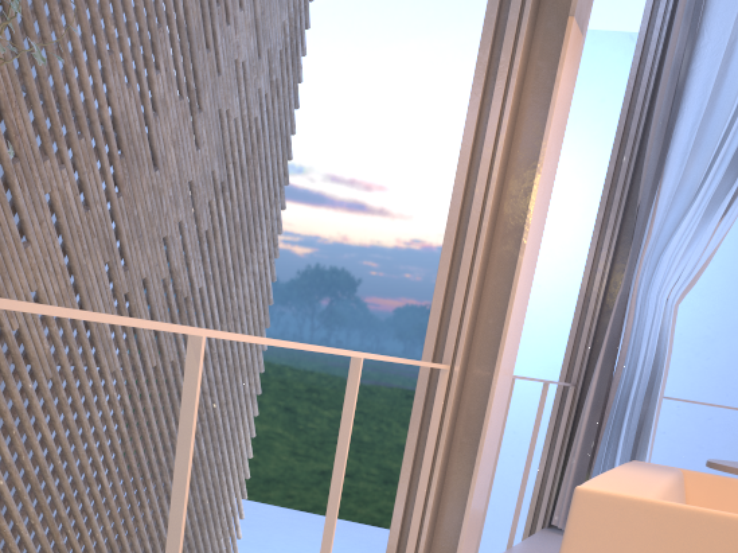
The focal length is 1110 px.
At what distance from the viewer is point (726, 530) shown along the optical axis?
5.52ft

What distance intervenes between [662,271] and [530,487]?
6.44 metres

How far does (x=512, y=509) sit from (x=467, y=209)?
27.1ft

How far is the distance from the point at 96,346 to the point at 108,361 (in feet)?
0.37

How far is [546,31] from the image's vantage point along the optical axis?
2.44 meters

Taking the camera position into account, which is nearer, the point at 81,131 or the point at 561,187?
the point at 81,131

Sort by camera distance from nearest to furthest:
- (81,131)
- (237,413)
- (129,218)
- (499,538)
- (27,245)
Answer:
(27,245)
(81,131)
(129,218)
(237,413)
(499,538)

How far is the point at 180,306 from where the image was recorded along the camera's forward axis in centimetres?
507

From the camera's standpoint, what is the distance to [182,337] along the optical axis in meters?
5.09

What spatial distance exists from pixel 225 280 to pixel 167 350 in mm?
707

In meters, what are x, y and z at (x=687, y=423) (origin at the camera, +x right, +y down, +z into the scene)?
(2.68, 1.17, 9.99)

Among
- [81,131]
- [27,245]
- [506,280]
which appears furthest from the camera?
[81,131]

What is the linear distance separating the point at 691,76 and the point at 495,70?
1933 millimetres

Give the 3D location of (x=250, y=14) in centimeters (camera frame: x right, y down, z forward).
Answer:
(-51, -100, 559)

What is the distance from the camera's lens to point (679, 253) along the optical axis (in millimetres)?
4113

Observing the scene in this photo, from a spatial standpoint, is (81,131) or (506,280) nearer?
(506,280)

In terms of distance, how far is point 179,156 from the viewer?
489 cm

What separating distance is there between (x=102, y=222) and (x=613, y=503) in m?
2.85

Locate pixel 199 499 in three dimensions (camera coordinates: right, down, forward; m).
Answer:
(-0.81, 0.98, 5.53)

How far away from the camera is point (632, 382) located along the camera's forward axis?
4.07m

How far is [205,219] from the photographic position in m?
5.25

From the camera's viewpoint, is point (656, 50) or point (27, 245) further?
point (656, 50)

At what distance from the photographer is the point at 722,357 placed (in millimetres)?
9977
